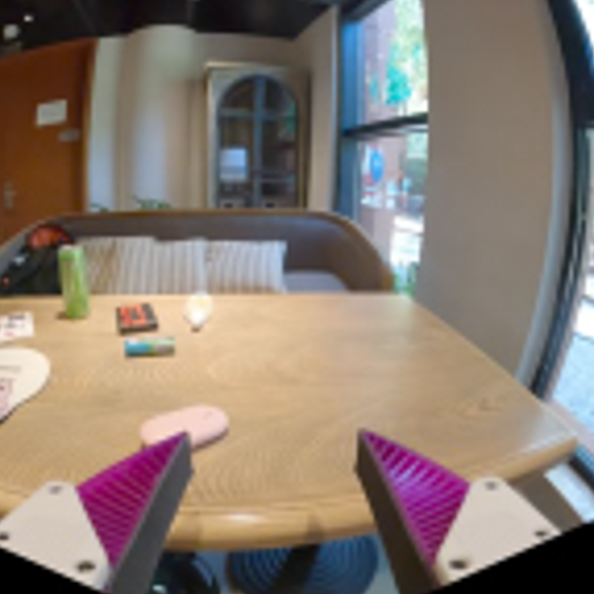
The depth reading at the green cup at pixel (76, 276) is 0.63 meters.
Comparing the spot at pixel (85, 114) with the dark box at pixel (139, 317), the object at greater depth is the spot at pixel (85, 114).
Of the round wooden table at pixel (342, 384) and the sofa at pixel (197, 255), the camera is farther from the sofa.
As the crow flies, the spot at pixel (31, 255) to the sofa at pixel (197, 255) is 0.85 meters.
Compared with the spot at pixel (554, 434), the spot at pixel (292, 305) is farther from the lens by 0.44 meters.
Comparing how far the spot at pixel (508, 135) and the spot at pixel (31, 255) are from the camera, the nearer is the spot at pixel (508, 135).
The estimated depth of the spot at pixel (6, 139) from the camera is 2.32 meters.
